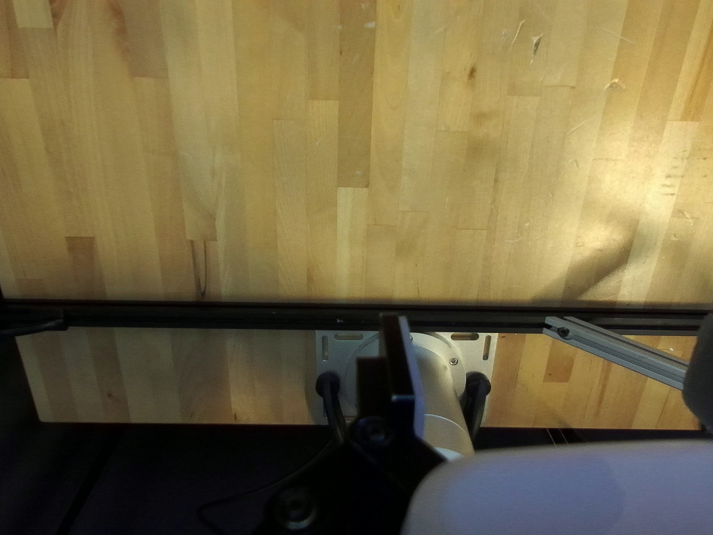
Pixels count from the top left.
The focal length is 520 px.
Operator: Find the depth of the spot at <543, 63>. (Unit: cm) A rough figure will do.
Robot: Around 43 centimeters.
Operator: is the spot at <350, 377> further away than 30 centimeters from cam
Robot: Yes.
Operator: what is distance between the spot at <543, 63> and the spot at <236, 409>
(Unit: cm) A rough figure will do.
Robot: Straight line: 49 centimeters.
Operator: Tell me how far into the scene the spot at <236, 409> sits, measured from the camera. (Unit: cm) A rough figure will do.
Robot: Its depth is about 62 centimeters.
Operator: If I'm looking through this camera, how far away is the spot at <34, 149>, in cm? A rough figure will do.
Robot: I'd say 47 centimeters.
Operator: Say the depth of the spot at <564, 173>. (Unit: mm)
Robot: The depth is 477 millimeters.
